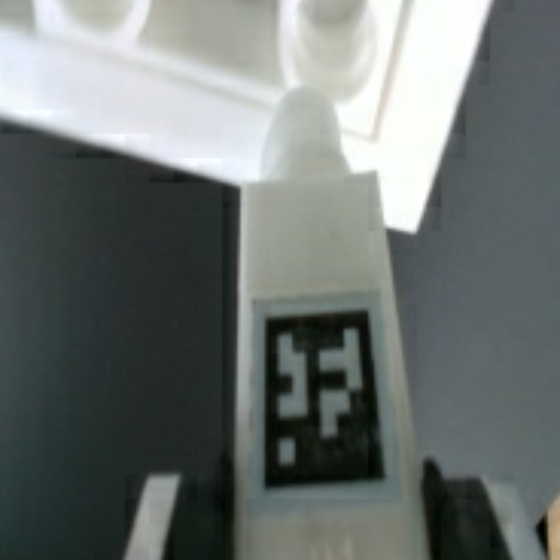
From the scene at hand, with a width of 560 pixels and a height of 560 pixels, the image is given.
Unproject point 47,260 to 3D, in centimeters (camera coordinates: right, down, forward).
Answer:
(-10.5, -0.5, 22.4)

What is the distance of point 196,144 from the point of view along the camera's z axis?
151 mm

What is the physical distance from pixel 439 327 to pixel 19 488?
26.7 centimetres

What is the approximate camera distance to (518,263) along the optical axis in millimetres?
212

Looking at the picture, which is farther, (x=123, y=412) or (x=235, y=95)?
(x=123, y=412)

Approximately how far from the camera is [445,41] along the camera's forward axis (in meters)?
0.13

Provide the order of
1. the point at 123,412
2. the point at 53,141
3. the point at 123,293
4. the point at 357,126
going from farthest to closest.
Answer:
the point at 123,412 → the point at 123,293 → the point at 53,141 → the point at 357,126

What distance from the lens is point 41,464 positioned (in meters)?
0.30

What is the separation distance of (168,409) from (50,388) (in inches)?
2.48

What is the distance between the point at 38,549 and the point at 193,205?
0.24 meters

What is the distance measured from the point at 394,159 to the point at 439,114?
16 millimetres

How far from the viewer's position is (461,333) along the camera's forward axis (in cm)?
23.5

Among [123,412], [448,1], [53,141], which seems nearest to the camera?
[448,1]

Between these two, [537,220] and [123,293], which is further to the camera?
[123,293]

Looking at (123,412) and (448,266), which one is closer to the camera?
(448,266)

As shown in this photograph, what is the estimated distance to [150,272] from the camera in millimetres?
224

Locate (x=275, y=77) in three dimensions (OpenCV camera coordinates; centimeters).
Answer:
(-0.1, -3.5, 14.8)

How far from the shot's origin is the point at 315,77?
0.15 m

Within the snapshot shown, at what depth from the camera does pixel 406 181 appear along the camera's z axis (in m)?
0.16

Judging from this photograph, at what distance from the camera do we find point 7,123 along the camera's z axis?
190mm

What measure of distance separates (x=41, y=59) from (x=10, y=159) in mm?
68

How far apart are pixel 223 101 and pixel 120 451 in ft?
0.62

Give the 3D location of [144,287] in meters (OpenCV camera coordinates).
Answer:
(-0.064, 0.002, 0.229)
